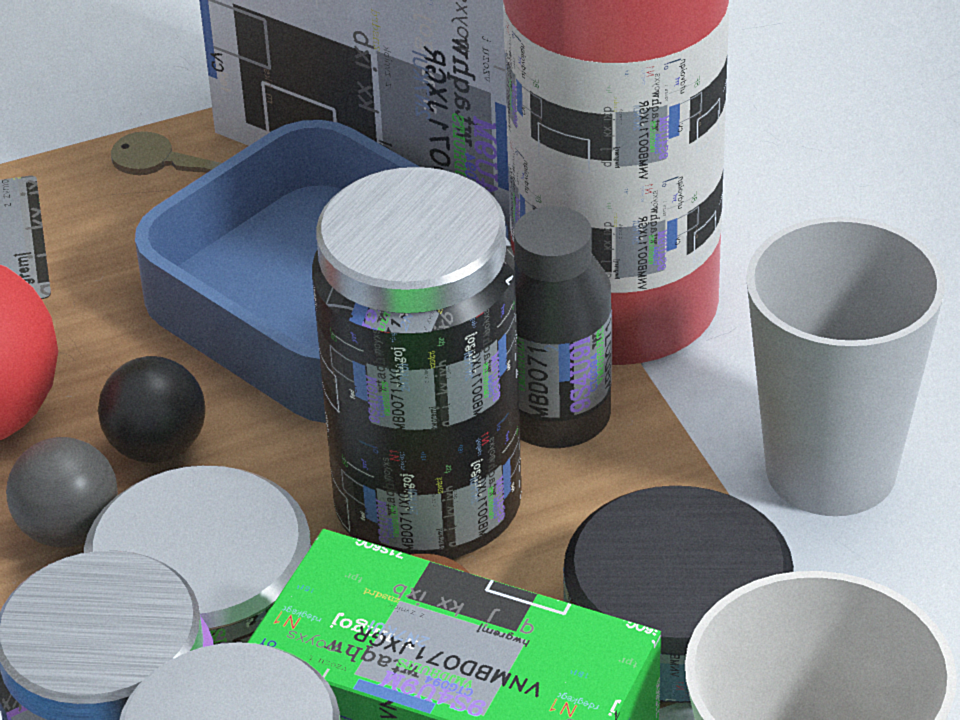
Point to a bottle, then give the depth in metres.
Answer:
(561,329), 1.076 metres

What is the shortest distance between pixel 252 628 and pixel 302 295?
8.29 inches

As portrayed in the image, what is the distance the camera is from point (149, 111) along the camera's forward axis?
1297mm

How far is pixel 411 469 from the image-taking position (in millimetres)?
1034

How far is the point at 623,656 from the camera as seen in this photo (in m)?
0.938

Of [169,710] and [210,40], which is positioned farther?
[210,40]

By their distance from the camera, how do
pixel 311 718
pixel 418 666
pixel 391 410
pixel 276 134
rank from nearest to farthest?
pixel 311 718, pixel 418 666, pixel 391 410, pixel 276 134

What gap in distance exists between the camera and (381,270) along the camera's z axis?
0.983 metres

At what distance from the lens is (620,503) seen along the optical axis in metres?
1.047

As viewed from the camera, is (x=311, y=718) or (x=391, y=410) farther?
(x=391, y=410)

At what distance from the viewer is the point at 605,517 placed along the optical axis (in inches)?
41.00

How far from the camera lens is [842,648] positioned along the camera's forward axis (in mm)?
967

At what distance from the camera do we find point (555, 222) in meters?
1.075

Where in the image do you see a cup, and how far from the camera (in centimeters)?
[832, 385], 103.1 centimeters

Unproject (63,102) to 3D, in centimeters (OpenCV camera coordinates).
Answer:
(-19.5, -12.1, 130.4)

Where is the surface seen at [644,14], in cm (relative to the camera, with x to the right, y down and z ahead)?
(6.1, -12.9, 103.6)

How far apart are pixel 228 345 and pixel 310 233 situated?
9.1 cm

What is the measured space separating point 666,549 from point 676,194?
0.506ft

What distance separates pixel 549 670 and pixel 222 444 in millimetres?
242
